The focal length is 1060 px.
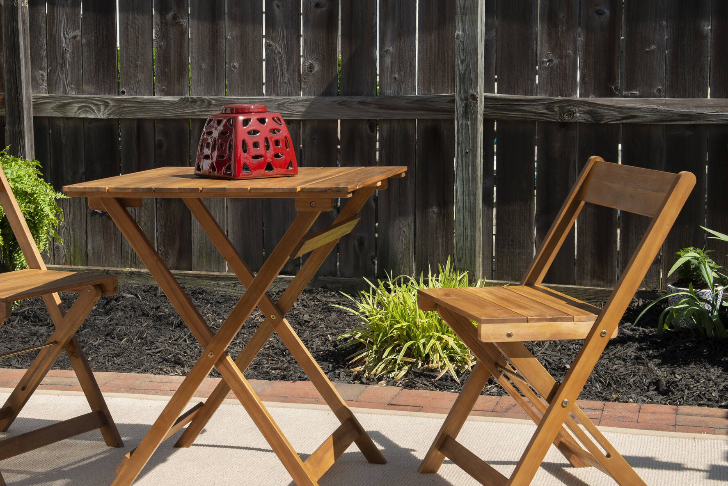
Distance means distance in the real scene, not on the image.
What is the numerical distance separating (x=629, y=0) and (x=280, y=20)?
171 cm

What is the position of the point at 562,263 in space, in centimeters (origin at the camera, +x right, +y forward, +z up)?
(97, 536, -10)

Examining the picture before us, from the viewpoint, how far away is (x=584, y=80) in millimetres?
5149

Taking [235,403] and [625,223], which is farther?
[625,223]

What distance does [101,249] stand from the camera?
5.89m

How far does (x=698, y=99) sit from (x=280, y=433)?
2941mm

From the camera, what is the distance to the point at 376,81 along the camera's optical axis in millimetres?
5409

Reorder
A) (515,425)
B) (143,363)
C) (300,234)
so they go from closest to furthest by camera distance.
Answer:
(300,234), (515,425), (143,363)

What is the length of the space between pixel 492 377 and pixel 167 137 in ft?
9.56

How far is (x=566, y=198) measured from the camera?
5016mm

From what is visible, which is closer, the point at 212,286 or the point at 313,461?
the point at 313,461

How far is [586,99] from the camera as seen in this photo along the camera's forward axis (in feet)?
16.8

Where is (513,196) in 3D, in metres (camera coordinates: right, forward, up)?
(0.74, 5.33, 0.23)

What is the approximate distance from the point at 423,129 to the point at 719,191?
1.42 m

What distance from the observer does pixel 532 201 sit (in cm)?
531

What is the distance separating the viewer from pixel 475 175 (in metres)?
5.25

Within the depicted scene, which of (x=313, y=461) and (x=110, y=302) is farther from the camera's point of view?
(x=110, y=302)

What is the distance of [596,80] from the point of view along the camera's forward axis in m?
5.14

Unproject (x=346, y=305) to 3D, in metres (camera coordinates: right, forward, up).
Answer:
(-0.09, 5.47, -0.32)

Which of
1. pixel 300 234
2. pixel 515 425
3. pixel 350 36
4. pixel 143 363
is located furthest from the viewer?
pixel 350 36

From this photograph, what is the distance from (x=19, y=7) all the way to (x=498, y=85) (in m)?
2.59

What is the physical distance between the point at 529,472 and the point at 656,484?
532 millimetres

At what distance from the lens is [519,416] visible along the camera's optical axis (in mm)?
3932
